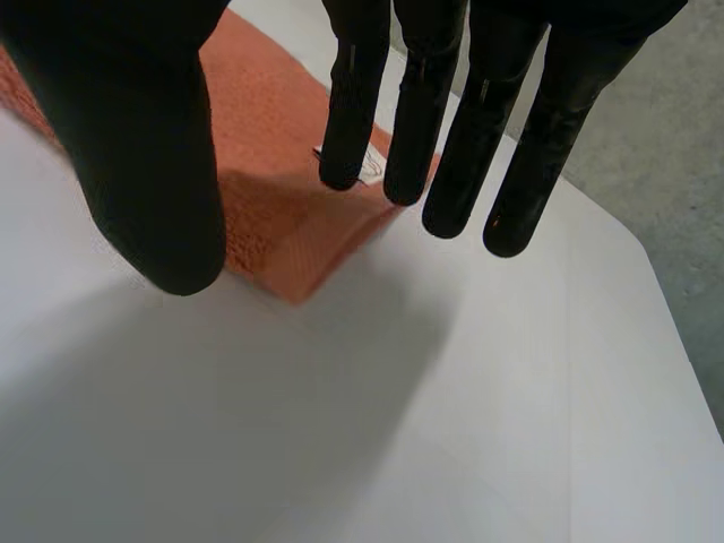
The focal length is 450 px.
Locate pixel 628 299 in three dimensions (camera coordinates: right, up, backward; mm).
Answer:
(235, -27, -384)

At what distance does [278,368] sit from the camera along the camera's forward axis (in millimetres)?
162

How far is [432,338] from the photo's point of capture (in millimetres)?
216

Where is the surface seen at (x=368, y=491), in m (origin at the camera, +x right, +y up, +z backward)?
(0.003, -0.075, -0.148)

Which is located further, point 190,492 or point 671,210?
point 671,210

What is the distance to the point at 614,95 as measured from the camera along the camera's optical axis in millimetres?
541

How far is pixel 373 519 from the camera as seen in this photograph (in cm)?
14.3

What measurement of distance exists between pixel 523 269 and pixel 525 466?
0.160 meters

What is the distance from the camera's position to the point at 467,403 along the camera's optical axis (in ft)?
0.651

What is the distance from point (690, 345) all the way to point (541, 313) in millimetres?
502

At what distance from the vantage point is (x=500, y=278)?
28.9 cm

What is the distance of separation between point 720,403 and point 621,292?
423mm

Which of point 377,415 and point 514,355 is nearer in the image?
point 377,415

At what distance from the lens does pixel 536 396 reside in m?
0.225

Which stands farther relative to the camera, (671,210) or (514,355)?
(671,210)

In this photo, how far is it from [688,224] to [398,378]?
56.4 cm

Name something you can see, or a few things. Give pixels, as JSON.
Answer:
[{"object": "label", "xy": [371, 166]}, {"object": "towel", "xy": [283, 169]}]

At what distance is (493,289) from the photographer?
274 millimetres
